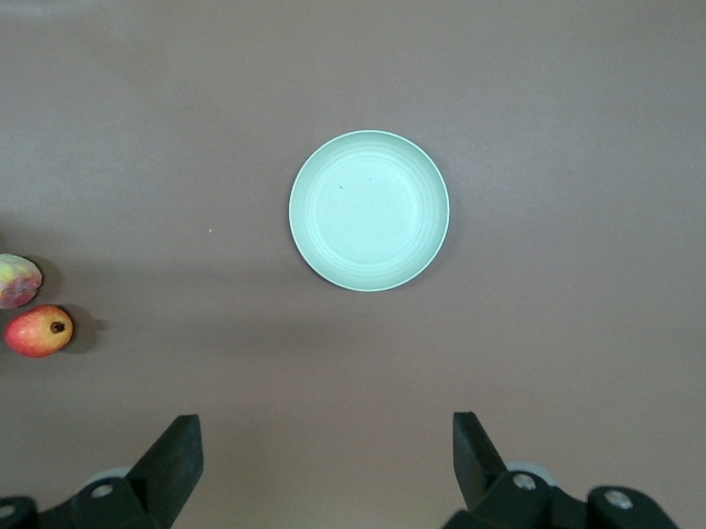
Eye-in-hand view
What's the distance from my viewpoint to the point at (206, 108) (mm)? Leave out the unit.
613

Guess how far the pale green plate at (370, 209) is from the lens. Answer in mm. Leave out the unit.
620

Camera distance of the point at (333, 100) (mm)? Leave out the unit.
605

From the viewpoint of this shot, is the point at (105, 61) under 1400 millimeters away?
Yes.

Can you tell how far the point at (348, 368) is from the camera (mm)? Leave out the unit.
653

